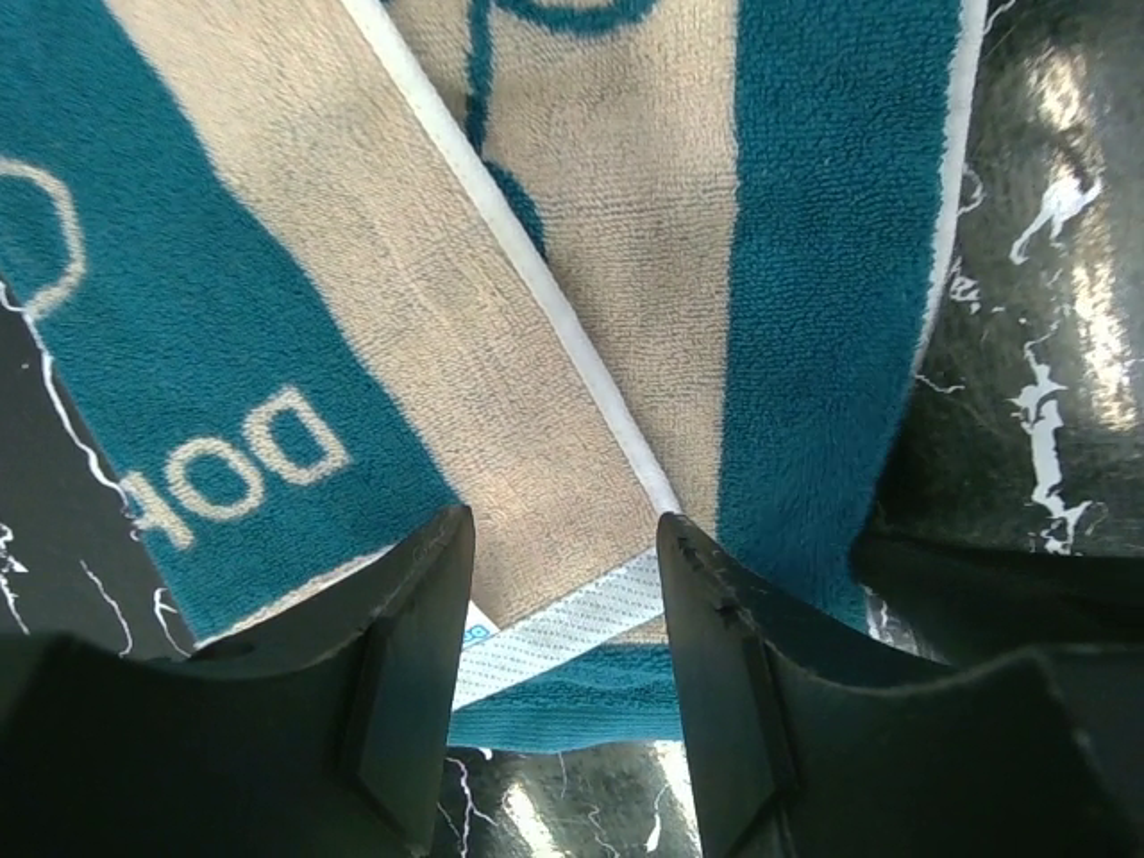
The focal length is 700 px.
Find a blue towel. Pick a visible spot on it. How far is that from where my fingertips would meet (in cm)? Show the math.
Where the fingertips would meet: pixel (565, 526), depth ≈ 14.9 cm
Blue towel: pixel (574, 269), depth ≈ 16.5 cm
Ahead = object depth − fingertip depth = 16.5 − 14.9 = 1.6 cm
Right of the fingertips ≈ 0.2 cm
Down from the fingertips ≈ -5.9 cm
Distance = √(ahead² + right² + down²) = √(1.6² + 0.2² + (-5.9)²) = 6.1 cm
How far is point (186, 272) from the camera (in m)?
0.166
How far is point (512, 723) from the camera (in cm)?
21.7
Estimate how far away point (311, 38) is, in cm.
13.6
